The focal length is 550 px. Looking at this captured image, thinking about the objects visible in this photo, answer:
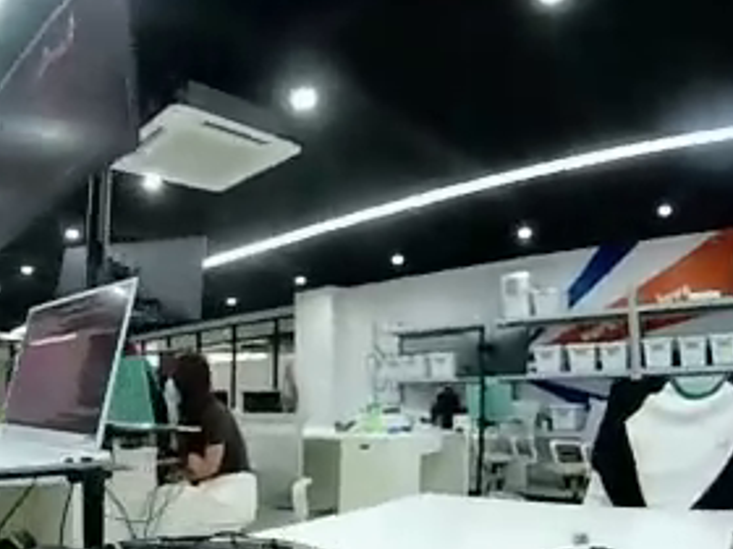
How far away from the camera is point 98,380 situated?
25.00 inches

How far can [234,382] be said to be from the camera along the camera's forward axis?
565.8 cm

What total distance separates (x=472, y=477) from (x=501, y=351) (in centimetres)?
101.0

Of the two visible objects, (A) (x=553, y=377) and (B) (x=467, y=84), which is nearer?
(B) (x=467, y=84)

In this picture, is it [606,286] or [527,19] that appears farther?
[606,286]

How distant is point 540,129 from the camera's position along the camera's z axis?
384.4 centimetres

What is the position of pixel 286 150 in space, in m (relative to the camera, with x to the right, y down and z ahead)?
(-0.451, -0.759, 3.292)

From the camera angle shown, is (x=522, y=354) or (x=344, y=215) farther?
(x=344, y=215)

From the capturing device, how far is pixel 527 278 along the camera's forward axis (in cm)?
528.7

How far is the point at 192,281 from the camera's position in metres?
1.942

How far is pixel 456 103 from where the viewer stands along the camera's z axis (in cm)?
355.1

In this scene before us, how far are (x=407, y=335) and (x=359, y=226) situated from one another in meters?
1.233

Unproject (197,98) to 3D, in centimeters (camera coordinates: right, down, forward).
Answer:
(-84.7, -98.2, 280.0)

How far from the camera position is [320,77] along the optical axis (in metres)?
3.204

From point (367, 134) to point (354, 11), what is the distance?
1.265m

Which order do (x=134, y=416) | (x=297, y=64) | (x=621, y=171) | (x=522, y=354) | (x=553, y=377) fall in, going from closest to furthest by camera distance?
(x=134, y=416) → (x=297, y=64) → (x=522, y=354) → (x=621, y=171) → (x=553, y=377)

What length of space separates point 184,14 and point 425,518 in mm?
2603

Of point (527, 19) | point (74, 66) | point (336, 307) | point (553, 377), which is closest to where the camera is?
point (74, 66)

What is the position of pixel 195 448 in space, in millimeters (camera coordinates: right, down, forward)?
(-707, 728, 2149)

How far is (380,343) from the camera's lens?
6016 mm

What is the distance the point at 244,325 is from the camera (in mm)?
5867

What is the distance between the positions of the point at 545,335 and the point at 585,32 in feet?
10.154

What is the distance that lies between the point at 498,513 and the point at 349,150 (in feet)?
11.338
